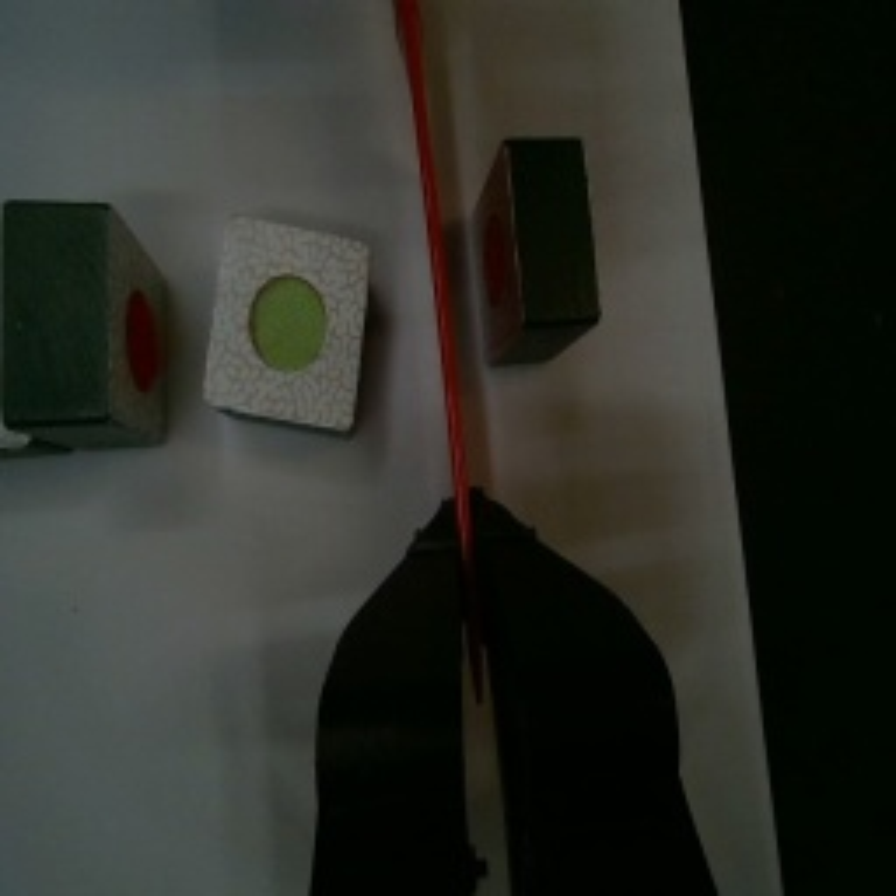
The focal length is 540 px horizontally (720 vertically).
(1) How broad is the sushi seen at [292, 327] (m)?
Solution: 0.031
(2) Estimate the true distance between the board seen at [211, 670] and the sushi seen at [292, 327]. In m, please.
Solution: 0.068
